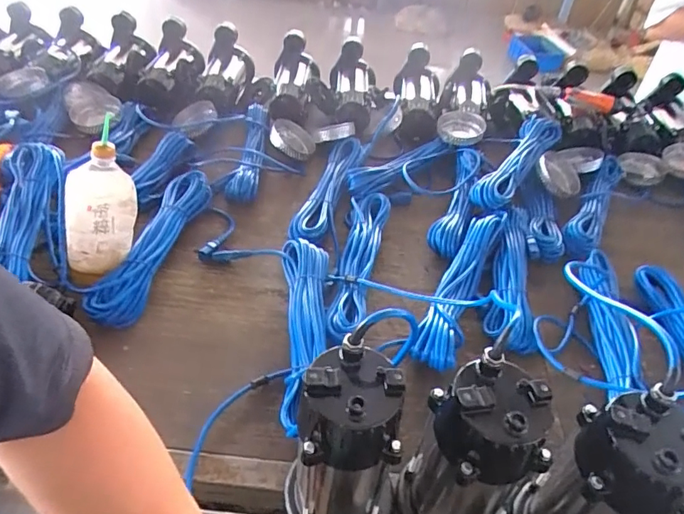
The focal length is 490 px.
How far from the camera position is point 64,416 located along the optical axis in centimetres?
33.3

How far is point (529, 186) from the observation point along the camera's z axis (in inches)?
37.87

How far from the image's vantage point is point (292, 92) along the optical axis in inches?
43.56

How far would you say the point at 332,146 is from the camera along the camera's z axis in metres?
1.05

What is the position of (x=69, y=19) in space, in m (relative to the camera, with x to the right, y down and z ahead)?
(-0.649, -0.567, 1.161)

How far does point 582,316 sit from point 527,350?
126 mm

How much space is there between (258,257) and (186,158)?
0.976ft

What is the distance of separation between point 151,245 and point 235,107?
1.794 ft

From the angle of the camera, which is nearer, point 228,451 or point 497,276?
point 228,451

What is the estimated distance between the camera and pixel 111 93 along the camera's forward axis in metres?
1.08

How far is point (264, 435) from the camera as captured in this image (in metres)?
0.62

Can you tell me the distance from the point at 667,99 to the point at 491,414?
1238 millimetres

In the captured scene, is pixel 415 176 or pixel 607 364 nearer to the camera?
pixel 607 364

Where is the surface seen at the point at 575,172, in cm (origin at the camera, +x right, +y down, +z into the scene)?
(50.8, -18.4, 105.8)

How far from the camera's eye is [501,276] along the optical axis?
803mm

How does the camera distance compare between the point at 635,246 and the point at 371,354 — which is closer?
the point at 371,354

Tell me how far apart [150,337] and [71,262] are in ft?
0.55

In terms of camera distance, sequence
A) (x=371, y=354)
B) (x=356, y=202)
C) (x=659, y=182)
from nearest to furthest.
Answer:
(x=371, y=354), (x=356, y=202), (x=659, y=182)

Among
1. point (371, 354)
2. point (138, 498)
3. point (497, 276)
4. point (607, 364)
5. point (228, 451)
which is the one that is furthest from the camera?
point (497, 276)

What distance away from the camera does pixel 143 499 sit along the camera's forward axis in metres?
0.36

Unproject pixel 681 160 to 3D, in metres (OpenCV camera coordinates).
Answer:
(0.761, -0.216, 1.089)

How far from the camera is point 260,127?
3.439 feet

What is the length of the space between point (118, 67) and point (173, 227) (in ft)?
1.70
